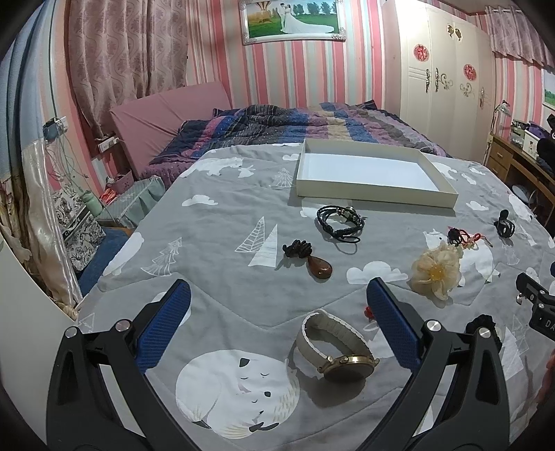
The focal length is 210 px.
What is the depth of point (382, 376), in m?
0.142
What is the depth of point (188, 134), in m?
1.532
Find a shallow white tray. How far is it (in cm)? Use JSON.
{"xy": [336, 169], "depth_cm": 46.4}
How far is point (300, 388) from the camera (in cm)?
14.7
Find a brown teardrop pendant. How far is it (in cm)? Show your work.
Position in the image: (318, 266)
Edges: (307, 263), (331, 273)
Size in the image = sqrt((331 - 307)^2 + (273 - 263)^2) = 26 px
Real size: about 3.2 cm
Depth = focal length * real size / size in the image = 210 * 3.2 / 26 = 25.8 cm
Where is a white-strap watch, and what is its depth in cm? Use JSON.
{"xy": [353, 367], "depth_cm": 13.1}
